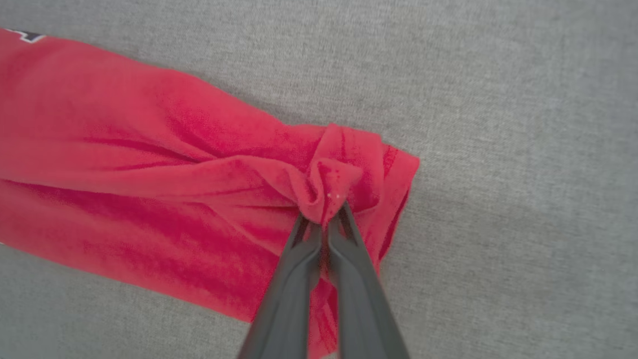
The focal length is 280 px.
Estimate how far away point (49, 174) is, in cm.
13.9
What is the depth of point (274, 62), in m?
0.15
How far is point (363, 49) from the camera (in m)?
0.15
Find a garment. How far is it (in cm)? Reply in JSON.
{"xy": [126, 145], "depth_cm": 13.7}
